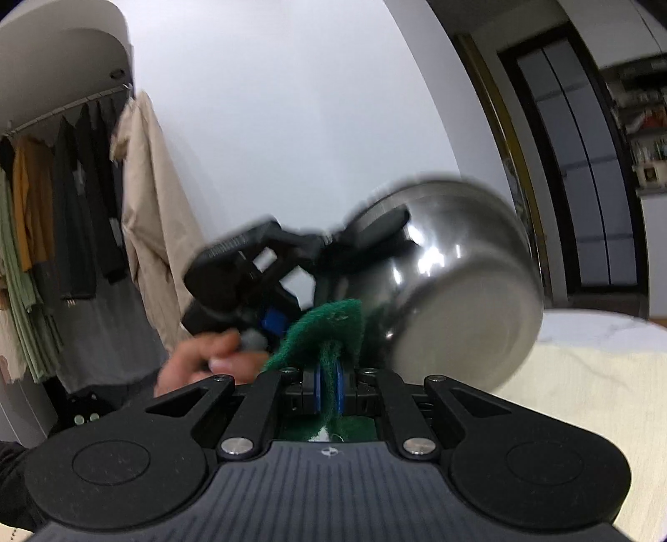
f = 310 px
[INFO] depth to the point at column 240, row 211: 84.8 centimeters
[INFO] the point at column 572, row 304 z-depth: 167.3 centimeters
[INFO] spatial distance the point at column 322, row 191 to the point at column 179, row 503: 97.7 centimeters
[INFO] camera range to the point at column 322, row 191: 95.8 centimeters
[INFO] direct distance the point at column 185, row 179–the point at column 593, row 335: 96.1 centimeters
